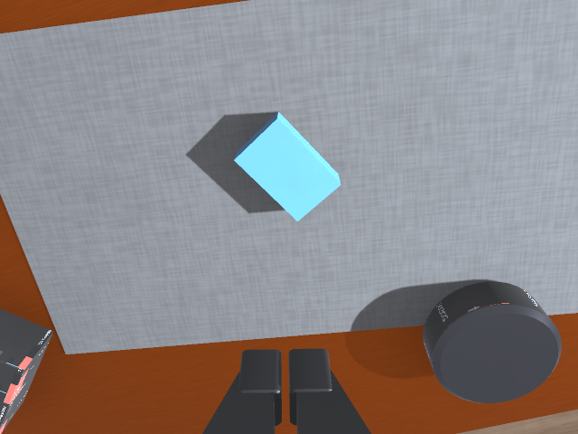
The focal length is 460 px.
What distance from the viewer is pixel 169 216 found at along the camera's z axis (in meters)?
0.308

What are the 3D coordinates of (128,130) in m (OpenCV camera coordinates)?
(-0.099, -0.053, 0.284)

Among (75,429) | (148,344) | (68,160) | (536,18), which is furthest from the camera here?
(75,429)

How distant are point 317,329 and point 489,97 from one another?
196 millimetres

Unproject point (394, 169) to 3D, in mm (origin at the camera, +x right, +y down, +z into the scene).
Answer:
(66, -30, 291)

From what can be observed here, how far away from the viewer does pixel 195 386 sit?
0.373m

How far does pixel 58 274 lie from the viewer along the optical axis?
0.329 m

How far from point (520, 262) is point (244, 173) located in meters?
0.198

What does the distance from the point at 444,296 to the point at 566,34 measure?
179 millimetres

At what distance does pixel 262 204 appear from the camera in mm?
303

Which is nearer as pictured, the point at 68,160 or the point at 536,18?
the point at 536,18

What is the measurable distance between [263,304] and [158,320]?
0.263 feet

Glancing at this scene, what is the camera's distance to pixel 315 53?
26.3 centimetres

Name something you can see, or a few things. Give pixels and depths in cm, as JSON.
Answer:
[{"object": "can", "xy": [490, 343], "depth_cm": 30.2}, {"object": "block", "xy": [287, 167], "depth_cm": 27.2}]

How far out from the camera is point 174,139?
28.6 centimetres

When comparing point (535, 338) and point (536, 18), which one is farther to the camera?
point (535, 338)

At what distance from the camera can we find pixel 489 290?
0.309 metres

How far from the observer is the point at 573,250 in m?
0.312
